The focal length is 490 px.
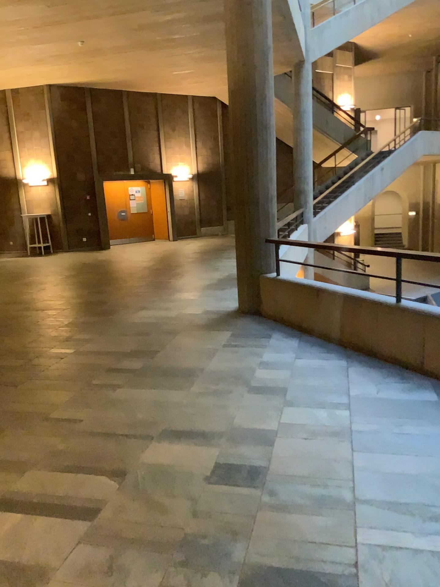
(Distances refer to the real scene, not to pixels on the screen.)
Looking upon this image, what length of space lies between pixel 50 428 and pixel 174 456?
0.99 m

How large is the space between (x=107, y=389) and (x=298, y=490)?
193cm

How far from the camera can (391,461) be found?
8.82ft

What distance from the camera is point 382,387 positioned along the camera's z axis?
145 inches

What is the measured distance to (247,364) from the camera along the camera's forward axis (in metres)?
4.31

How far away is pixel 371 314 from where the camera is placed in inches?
172

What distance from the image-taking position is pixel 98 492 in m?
2.54

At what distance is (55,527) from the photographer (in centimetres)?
229

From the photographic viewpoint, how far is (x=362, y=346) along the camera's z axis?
447cm

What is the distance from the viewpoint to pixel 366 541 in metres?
2.08

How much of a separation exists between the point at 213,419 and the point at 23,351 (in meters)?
2.57

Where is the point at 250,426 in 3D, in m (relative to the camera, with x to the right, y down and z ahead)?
(0.20, 0.91, 3.18)

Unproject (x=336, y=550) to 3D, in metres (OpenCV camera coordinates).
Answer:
(0.49, 1.10, 2.04)

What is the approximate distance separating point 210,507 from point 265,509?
27 cm

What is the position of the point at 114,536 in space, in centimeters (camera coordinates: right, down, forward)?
(-47, 113, 221)

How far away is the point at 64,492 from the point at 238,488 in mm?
916

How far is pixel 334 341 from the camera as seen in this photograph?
15.7 ft
